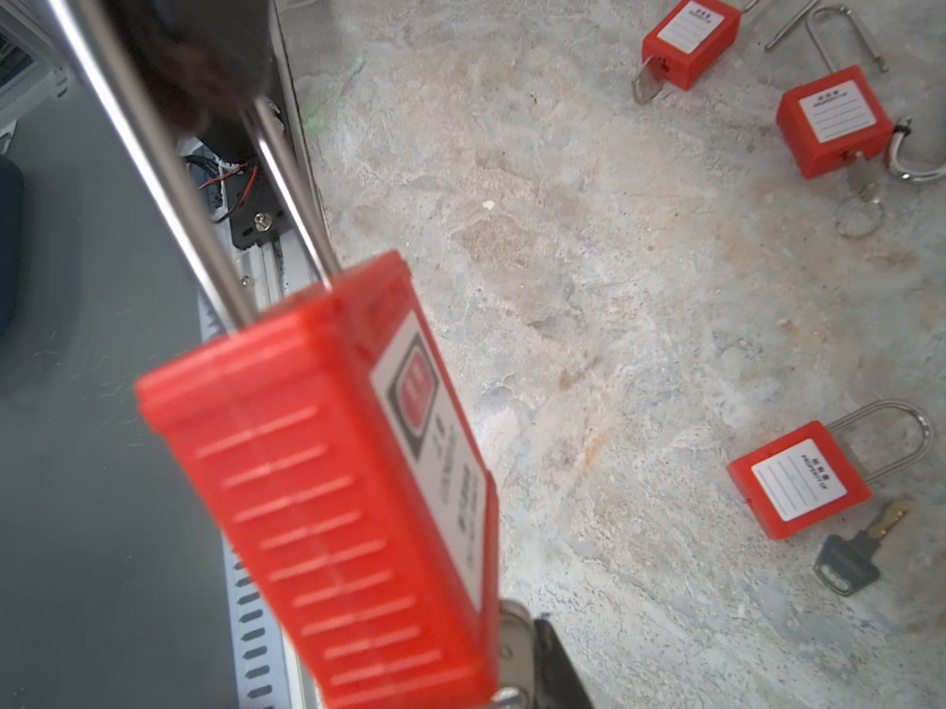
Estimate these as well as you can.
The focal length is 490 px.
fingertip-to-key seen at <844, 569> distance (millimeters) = 238
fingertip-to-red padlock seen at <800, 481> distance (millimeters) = 218
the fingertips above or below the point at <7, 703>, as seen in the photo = above
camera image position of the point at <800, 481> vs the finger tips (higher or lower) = higher
